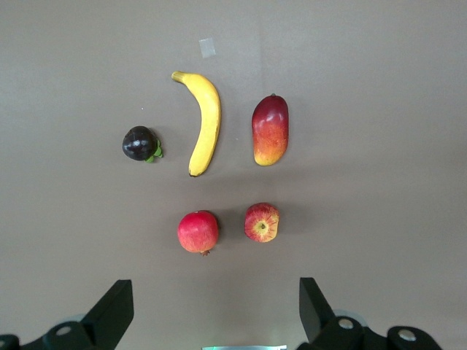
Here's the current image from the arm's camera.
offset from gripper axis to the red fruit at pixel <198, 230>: left: 58 mm, down: 63 mm
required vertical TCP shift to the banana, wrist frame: up: 190 mm
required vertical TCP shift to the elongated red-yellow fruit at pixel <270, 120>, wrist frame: up: 130 mm
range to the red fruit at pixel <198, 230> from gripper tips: 358 mm
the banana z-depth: 485 mm
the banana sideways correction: left: 51 mm
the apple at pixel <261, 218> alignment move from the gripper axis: right: 56 mm, down: 40 mm
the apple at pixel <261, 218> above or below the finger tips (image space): above
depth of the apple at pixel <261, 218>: 507 mm
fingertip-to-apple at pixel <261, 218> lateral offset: right: 56 mm
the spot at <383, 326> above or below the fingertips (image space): below
